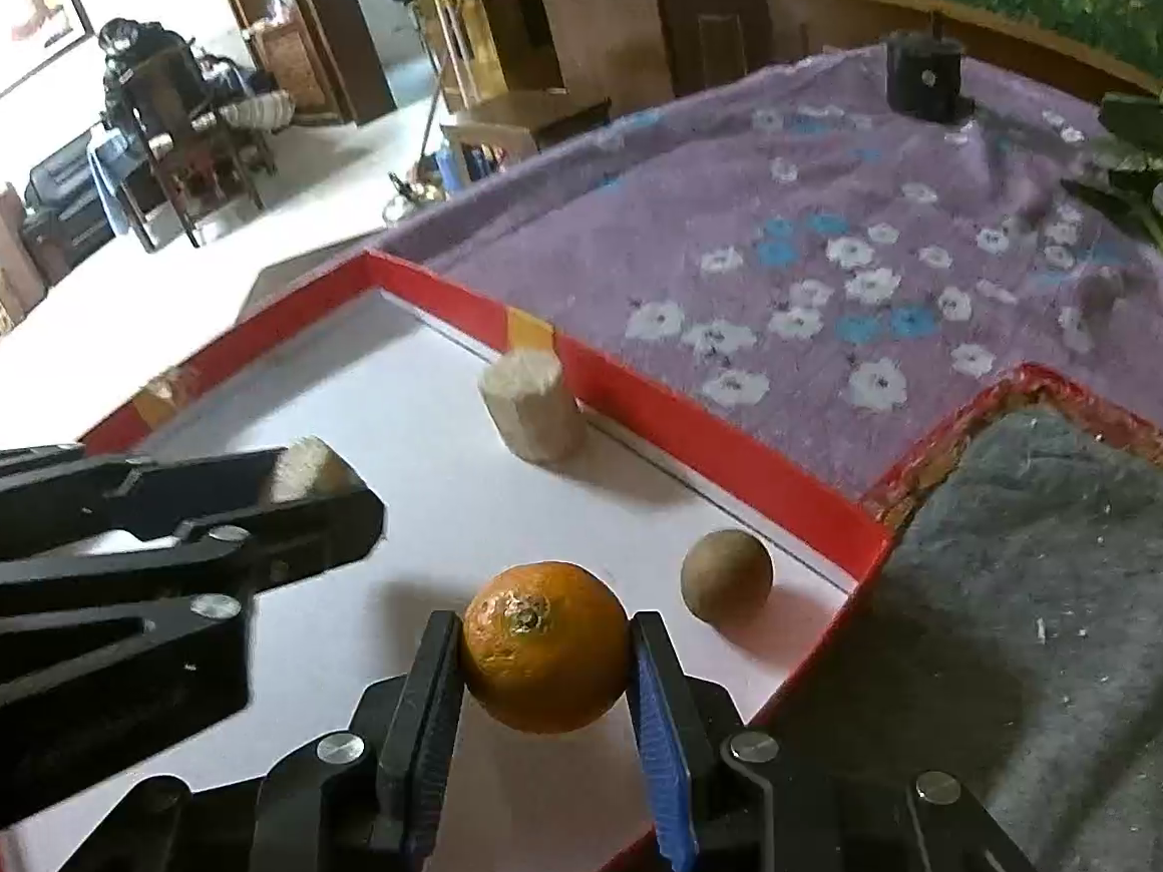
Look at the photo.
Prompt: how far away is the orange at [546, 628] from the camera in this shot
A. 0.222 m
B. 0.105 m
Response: B

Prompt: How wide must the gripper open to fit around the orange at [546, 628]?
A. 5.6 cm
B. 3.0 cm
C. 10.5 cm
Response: B

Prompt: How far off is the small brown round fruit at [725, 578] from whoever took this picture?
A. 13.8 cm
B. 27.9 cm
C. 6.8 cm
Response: A

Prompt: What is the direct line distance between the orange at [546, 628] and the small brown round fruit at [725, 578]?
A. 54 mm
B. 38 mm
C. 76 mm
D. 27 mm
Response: A

